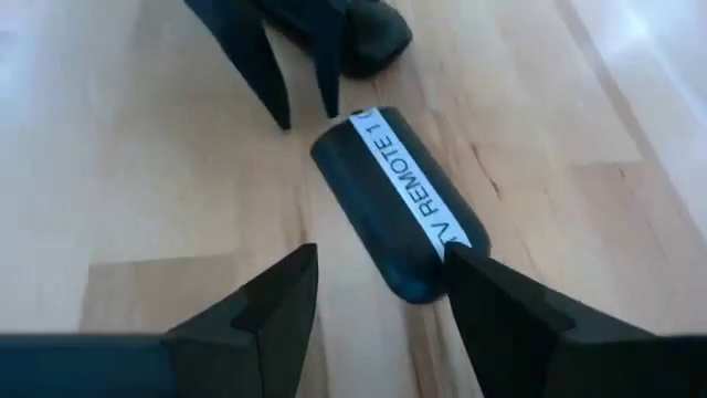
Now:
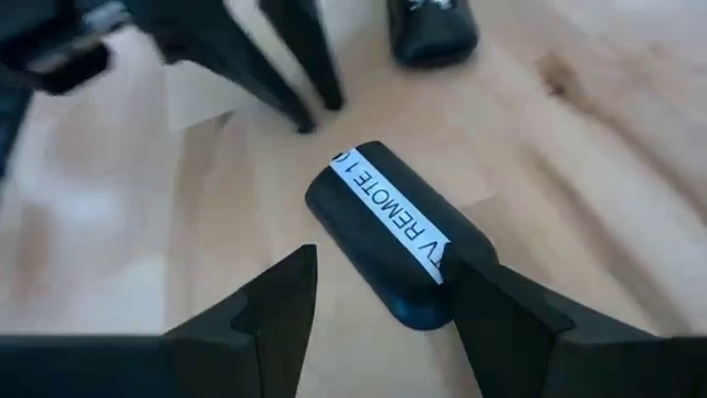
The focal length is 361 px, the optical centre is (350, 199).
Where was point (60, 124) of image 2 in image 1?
out of view
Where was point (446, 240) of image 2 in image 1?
moved
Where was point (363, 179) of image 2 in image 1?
moved
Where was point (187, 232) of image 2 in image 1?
out of view
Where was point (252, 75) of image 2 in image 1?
moved
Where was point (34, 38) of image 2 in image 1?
moved
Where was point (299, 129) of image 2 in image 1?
moved
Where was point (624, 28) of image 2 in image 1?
[453, 114]
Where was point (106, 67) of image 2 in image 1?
moved
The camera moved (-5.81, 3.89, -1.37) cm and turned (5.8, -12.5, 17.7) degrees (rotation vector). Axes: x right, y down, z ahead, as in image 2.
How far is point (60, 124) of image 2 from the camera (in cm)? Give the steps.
Same point in image 1: out of view, so can't triangulate
Estimated depth ≈ 22.0 cm
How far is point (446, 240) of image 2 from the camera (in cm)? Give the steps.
Same point in image 1: it moved, so can't triangulate
Estimated depth ≈ 11.0 cm
